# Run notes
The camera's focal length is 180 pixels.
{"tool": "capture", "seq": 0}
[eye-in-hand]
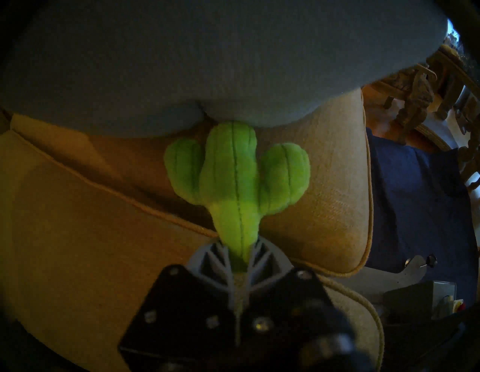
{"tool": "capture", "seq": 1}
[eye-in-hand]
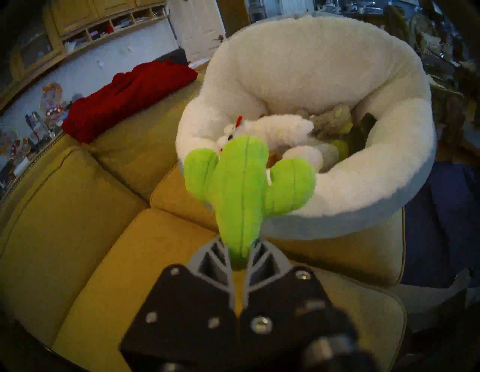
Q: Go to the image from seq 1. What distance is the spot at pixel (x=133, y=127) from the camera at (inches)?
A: 23.3
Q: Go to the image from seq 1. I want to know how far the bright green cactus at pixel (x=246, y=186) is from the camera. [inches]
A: 4.4
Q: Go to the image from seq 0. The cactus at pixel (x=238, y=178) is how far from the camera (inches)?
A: 4.2
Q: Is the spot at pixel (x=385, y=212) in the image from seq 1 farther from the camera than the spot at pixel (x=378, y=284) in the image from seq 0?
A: no
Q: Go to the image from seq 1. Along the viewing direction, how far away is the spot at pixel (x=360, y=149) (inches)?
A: 13.1
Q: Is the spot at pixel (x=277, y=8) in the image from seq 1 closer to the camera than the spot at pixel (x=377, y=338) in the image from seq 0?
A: no
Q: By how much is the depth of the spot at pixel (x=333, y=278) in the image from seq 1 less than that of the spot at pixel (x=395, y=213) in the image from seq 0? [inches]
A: 22.9
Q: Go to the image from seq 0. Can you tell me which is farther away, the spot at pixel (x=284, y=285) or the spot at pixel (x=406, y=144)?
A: spot at pixel (x=406, y=144)
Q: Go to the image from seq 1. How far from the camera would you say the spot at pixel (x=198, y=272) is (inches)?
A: 3.3
